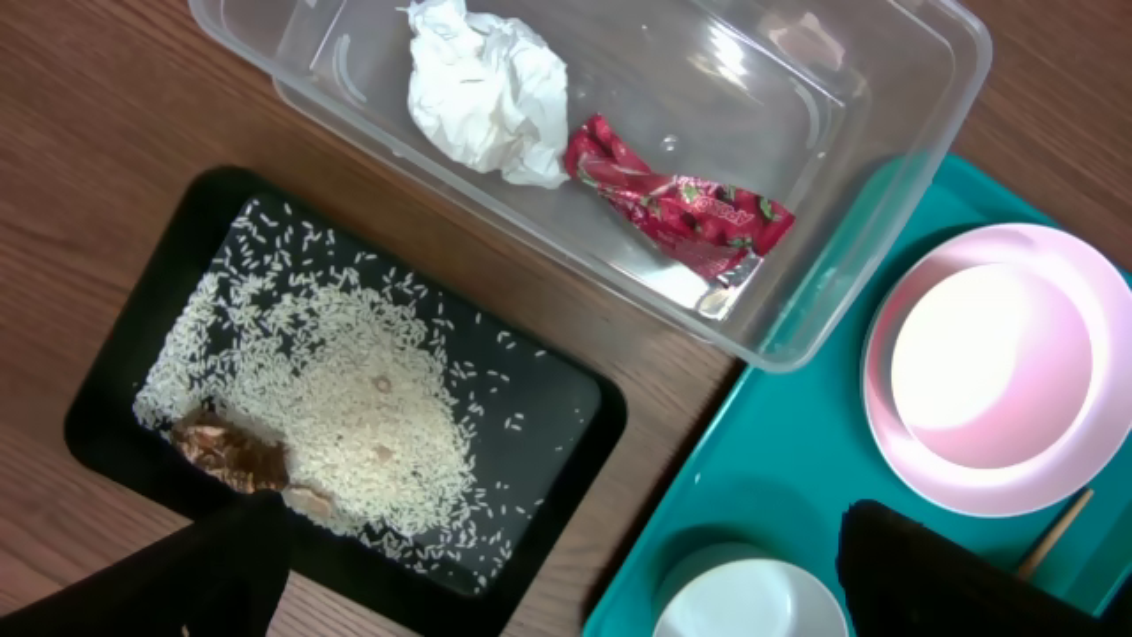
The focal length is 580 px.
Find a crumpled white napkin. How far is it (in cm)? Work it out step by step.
Pixel: (481, 92)
Endpoints: (407, 96), (566, 93)
Size in the image = √((566 − 407)² + (96 − 93)²) = 159 px
Real size ≈ 8.6 cm
Distance = focal length × real size / size in the image = 580 × 8.6 / 159 = 31.4 cm
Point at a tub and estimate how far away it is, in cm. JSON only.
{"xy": [849, 107], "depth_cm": 35.3}
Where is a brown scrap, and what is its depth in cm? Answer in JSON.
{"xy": [232, 450], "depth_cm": 33.3}
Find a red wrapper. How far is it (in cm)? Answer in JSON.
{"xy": [681, 202], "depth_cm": 31.5}
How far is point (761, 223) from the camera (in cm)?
29.1
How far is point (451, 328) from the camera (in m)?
0.352
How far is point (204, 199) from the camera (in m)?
0.311
